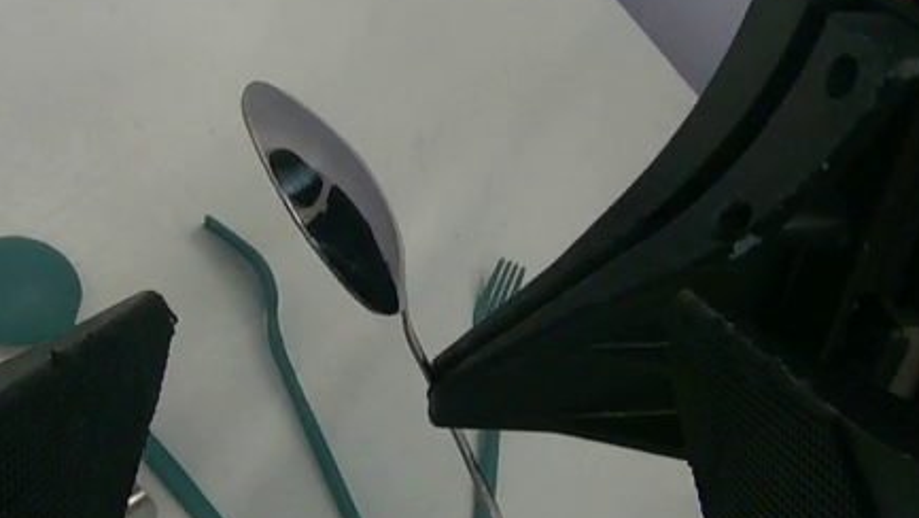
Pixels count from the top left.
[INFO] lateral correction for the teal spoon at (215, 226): left 90mm
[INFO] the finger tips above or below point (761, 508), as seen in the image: above
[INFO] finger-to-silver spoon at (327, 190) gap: 32mm
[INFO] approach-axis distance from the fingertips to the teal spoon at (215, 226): 147mm
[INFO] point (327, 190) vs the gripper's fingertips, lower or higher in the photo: higher
